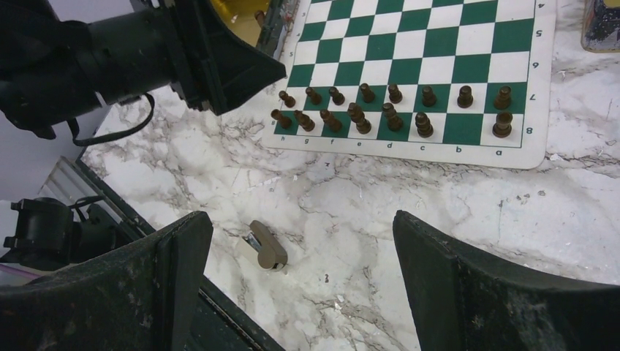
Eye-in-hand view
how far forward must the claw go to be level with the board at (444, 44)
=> Around 28.3 centimeters
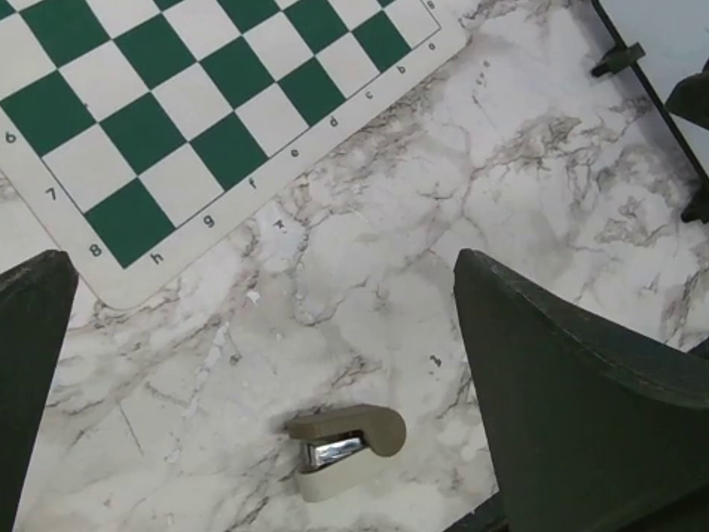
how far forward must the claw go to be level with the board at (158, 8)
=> Around 25.3 centimeters
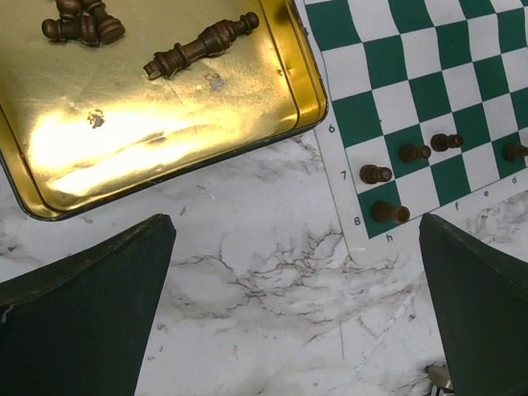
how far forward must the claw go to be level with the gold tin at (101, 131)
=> Around 9.8 centimeters
